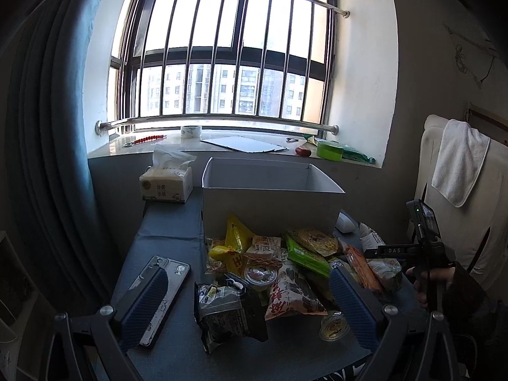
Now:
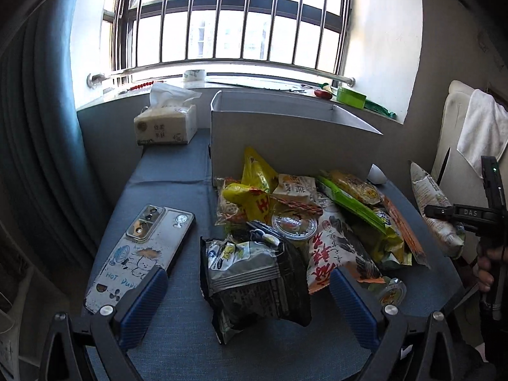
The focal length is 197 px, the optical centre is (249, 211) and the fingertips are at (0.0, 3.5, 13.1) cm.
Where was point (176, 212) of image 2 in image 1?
[176, 263]
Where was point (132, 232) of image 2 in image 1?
[143, 276]
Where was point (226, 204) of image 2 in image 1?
[213, 259]
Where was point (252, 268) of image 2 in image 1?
[225, 302]
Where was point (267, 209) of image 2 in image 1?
[240, 264]
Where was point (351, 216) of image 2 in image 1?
[302, 267]
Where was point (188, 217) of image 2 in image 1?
[185, 267]
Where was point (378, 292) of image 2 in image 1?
[324, 322]
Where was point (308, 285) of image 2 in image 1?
[265, 315]
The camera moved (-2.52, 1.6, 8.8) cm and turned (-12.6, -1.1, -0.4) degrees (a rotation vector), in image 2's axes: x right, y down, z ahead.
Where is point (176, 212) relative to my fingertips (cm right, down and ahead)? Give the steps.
Match in image 1: (176, 263)
Lens distortion: small
With the camera's turn undone = (176, 263) rotated by (12.6, 1.1, 0.4) degrees = (182, 218)
Shift in x = 182 - 176 = 6 px, too small to triangulate
Estimated depth ≈ 23.8 cm
Right of the camera ≈ -9.3 cm
Down from the camera ≈ 0.1 cm
From the fingertips = (right, down, depth) - fingertips = (-9.3, 0.1, 23.8) - (0.0, 3.5, 13.1) = (-9.3, -3.4, 10.7) cm
Between the fingers? no
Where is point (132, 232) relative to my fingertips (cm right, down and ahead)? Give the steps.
Match in image 1: (143, 276)
Lens distortion: too large to triangulate
Estimated depth ≈ 20.4 cm
Right of the camera ≈ -14.0 cm
Down from the camera ≈ 2.5 cm
From the fingertips = (right, down, depth) - fingertips = (-14.0, 2.5, 20.4) - (0.0, 3.5, 13.1) = (-14.0, -1.0, 7.3) cm
Between the fingers? no
